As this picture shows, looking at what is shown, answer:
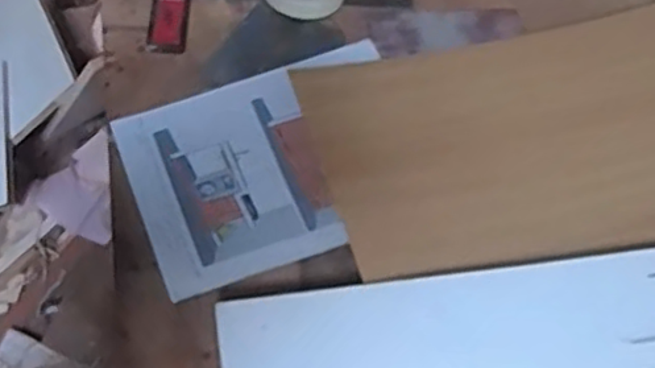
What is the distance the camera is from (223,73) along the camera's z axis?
32.31 inches

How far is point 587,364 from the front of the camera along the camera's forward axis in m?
0.684

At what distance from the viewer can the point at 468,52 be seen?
2.778 feet

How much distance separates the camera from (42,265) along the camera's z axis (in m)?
1.501

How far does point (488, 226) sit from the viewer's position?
0.751 meters

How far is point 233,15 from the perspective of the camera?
87.2 centimetres

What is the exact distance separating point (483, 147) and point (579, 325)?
0.202m

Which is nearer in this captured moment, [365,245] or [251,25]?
[365,245]

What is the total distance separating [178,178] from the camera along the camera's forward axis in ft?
2.456

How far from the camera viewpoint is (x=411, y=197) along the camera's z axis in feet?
2.491

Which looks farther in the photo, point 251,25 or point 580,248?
point 251,25

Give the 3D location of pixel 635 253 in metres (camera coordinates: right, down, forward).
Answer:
(0.283, 0.064, 0.733)

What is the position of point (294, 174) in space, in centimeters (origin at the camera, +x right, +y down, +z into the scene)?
(-3.4, -1.0, 76.4)

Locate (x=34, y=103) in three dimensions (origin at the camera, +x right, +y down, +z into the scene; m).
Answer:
(-0.560, -0.154, 1.415)

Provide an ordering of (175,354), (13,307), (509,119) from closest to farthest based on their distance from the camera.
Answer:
1. (175,354)
2. (509,119)
3. (13,307)

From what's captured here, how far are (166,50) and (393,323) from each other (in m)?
0.389

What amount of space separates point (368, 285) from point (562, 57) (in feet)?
1.187

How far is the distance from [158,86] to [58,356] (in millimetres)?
802

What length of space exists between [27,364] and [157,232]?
2.735ft

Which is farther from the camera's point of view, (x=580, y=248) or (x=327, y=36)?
(x=327, y=36)

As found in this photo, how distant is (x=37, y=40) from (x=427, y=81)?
903 millimetres

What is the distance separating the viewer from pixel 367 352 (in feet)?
2.214

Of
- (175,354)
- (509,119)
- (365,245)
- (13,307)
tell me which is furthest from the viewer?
(13,307)
